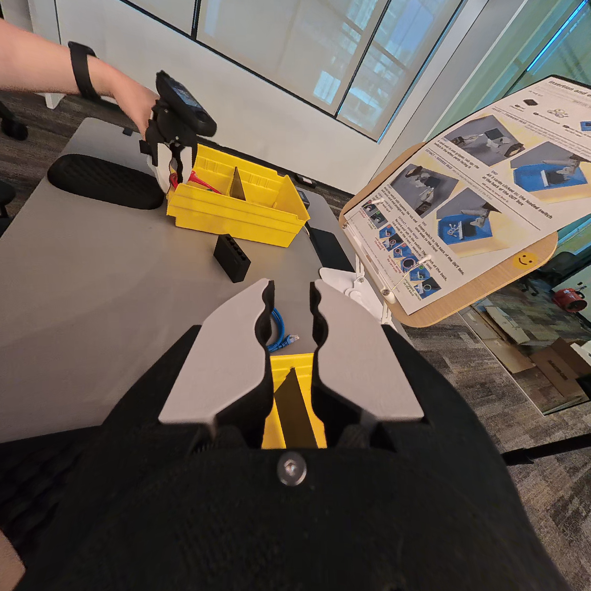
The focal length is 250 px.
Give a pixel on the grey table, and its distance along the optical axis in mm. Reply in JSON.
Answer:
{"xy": [96, 287], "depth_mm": 361}

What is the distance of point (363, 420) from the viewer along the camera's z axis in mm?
64

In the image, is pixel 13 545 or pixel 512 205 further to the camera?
pixel 512 205

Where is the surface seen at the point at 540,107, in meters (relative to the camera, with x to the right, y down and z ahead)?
(0.411, -0.316, 0.417)

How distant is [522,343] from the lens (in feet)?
8.773

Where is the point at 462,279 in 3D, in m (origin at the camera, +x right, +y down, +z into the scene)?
(0.252, -0.024, 0.375)

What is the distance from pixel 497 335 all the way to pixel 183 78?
401.5 cm

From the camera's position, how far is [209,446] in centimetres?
6.4

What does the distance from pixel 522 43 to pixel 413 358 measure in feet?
13.350

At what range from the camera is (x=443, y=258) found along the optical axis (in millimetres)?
402

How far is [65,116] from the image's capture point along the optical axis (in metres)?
1.886

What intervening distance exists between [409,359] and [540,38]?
4.977 metres

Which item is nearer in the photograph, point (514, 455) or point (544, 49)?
point (514, 455)

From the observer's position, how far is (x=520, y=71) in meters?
3.087

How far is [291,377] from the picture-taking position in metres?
0.320

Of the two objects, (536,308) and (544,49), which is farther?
(536,308)

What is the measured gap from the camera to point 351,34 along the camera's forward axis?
94.69 inches

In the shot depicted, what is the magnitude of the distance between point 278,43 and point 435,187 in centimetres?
286.9
